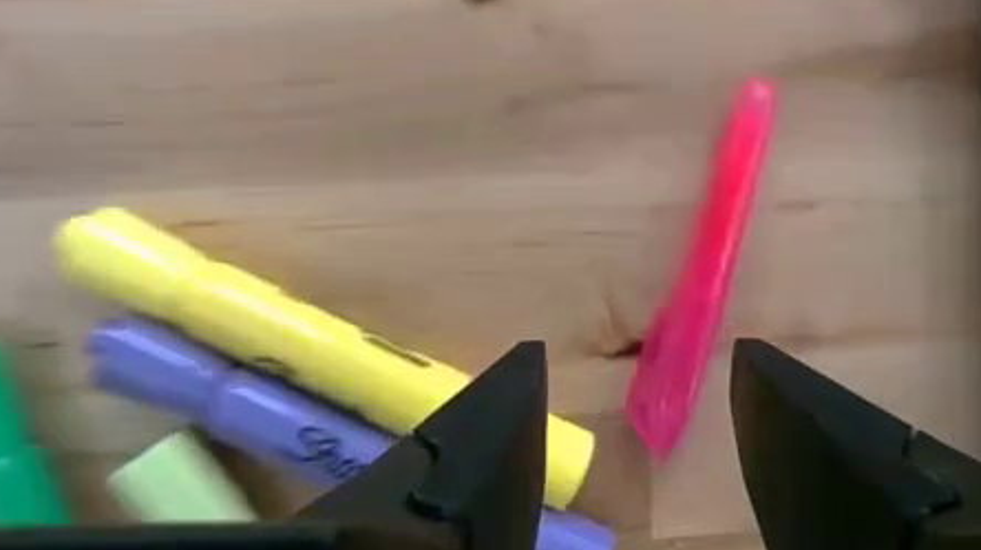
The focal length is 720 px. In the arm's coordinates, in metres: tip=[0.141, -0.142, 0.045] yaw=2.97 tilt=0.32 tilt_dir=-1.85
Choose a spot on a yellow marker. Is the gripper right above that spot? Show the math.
Yellow marker: at (301, 345)
Going straight down, the gripper lands at: (613, 309)
Offset right in the image: about -0.068 m
Offset up in the image: about -0.006 m
Image right, in the arm's axes = (cos(yaw), sin(yaw)) = (cos(2.97), sin(2.97)) = (-0.985, 0.171)
Image up, in the arm's axes = (-sin(yaw), cos(yaw)) = (-0.171, -0.985)
Move = offset right * image right + offset up * image up = -0.068 * (-0.985, 0.171) + (-0.006) * (-0.171, -0.985) = (0.068, -0.006) m
Target = tip + move = (0.141, -0.142) + (0.068, -0.006) = (0.209, -0.148) m
Length of the move = sqrt(0.068^2 + (-0.006)^2) = 0.068 m
Lined up (within 0.02 m)? 0.068 >= 0.02, so no
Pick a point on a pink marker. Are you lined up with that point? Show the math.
Pink marker: at (697, 281)
Going straight down, the gripper lands at: (613, 309)
Offset right in the image: about 0.020 m
Offset up in the image: about 0.008 m
Image right, in the arm's axes = (cos(yaw), sin(yaw)) = (cos(2.97), sin(2.97)) = (-0.985, 0.171)
Image up, in the arm's axes = (-sin(yaw), cos(yaw)) = (-0.171, -0.985)
Move = offset right * image right + offset up * image up = 0.020 * (-0.985, 0.171) + 0.008 * (-0.171, -0.985) = (-0.021, -0.004) m
Target = tip + move = (0.141, -0.142) + (-0.021, -0.004) = (0.120, -0.146) m
Length of the move = sqrt((-0.021)^2 + (-0.004)^2) = 0.021 m
Lined up (within 0.02 m)? 0.021 >= 0.02, so no
